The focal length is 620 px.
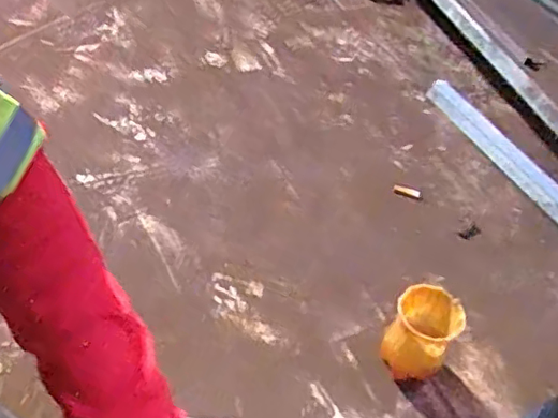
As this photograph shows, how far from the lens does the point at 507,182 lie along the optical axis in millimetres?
827

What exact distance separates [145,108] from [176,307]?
1.074ft

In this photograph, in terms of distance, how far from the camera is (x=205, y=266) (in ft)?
2.166

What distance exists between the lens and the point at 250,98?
0.905 metres

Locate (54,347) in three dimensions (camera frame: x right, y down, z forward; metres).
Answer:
(-0.148, 0.092, 0.408)

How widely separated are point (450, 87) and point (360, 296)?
0.445 metres

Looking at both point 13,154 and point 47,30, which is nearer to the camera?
point 13,154

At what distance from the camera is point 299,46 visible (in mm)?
1032

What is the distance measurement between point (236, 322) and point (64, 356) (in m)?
0.235

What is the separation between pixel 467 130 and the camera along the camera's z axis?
2.931 feet

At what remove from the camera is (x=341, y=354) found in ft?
1.987

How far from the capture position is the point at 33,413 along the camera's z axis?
52.6 centimetres

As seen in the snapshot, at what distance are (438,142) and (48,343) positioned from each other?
62.9 centimetres

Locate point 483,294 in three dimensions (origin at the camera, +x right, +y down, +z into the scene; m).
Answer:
(0.226, 0.095, 0.690)

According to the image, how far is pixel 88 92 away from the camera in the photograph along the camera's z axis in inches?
33.15

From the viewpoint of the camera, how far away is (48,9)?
1025 mm

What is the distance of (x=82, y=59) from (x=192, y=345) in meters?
0.512

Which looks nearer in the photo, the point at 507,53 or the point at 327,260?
the point at 327,260

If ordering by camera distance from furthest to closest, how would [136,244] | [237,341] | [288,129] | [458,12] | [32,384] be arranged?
1. [458,12]
2. [288,129]
3. [136,244]
4. [237,341]
5. [32,384]

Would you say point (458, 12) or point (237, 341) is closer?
point (237, 341)

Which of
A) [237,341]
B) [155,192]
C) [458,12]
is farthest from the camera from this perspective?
[458,12]

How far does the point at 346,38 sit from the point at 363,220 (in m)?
0.419

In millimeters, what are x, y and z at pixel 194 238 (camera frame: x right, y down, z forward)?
(-94, 33, 689)
